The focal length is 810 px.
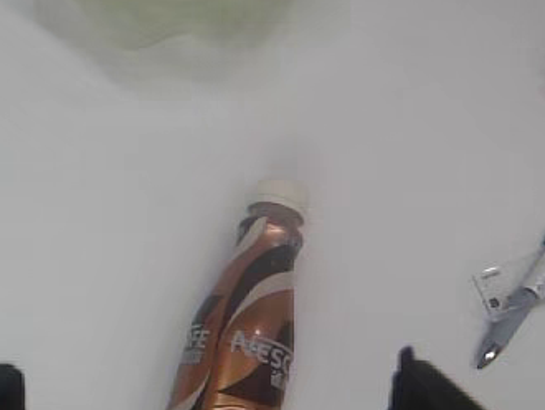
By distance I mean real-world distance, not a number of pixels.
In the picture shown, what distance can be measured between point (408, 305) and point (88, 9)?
26.1 cm

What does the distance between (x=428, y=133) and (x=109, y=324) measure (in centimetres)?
23.2

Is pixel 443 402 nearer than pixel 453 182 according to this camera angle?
Yes

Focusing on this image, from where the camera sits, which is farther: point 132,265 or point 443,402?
point 132,265

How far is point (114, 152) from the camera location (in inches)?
19.14

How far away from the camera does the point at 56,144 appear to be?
0.482 metres

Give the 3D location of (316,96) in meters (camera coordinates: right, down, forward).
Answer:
(0.027, -0.069, 0.520)

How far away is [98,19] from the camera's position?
1.589 feet

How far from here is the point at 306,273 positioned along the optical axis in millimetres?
483

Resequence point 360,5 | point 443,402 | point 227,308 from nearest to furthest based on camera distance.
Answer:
point 443,402
point 227,308
point 360,5

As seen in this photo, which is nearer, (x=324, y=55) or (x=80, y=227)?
(x=80, y=227)

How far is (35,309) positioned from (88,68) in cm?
15.5

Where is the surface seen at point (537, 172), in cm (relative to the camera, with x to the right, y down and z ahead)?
(16.4, -2.0, 53.0)

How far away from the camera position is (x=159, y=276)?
1.534 feet

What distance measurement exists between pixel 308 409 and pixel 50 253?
0.561 ft

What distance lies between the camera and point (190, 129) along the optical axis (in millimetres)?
499

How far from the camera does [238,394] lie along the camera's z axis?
0.400 metres

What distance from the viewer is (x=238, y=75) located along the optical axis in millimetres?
516

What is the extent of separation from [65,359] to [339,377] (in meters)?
0.155

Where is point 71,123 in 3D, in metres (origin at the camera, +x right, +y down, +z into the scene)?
(-0.122, -0.050, 0.487)

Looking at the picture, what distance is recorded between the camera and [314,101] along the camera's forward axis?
519 mm

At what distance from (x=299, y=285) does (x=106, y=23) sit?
0.637ft

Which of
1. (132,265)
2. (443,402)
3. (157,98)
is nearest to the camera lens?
(443,402)
